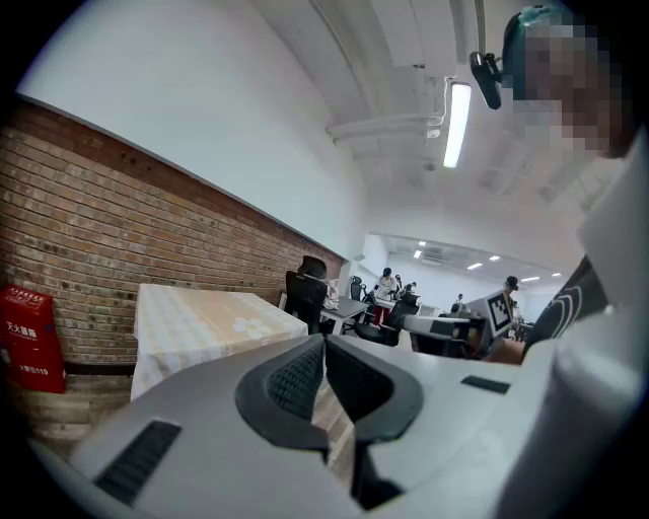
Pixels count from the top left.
Which sits closer to the camera, pixel 398,256 or pixel 380,191, in this frame? pixel 380,191
What's the depth to pixel 378,246? (in m) Digits only. 4.96
Please tell me whether pixel 402,200 or pixel 265,159 is farther from the camera. pixel 402,200
Seen from the camera, which is farther off, pixel 353,138 or pixel 348,154? pixel 348,154
